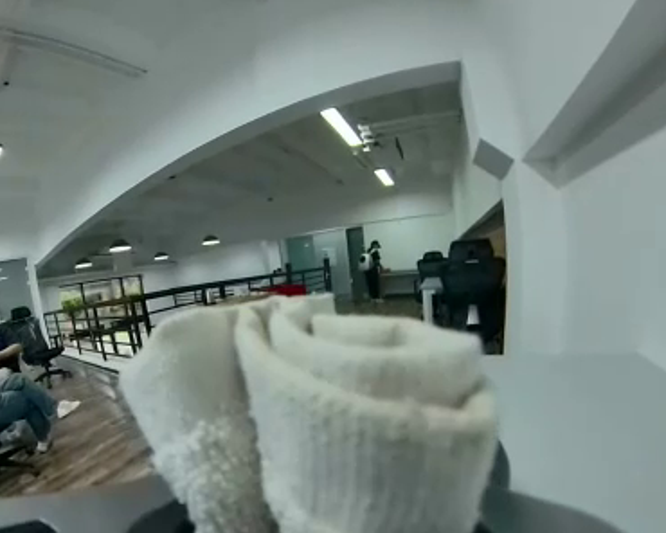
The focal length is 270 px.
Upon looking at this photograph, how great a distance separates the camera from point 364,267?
19.464 feet

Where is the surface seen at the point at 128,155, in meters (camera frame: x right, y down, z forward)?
(-2.186, -1.311, 2.509)

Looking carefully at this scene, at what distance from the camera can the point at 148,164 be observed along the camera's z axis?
2350mm

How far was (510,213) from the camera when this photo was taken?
1.403 meters

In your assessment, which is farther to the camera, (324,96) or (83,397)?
(83,397)

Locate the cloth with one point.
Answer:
(330, 434)

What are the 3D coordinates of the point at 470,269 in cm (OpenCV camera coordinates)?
(103.9, -0.6, 195.2)

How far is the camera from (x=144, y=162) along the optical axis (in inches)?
93.57

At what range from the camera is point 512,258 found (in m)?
1.413

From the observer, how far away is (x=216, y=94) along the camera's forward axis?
199.5 cm

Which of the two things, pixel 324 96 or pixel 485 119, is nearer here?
pixel 485 119

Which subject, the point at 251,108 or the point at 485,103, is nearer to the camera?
the point at 485,103

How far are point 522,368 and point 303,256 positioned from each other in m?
5.418

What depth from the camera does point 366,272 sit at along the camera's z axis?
5923 millimetres

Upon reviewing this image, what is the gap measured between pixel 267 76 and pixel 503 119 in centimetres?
155.9

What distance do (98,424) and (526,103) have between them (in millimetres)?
3515

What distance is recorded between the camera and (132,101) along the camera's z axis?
2.469 metres

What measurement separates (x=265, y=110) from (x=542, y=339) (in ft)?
7.144
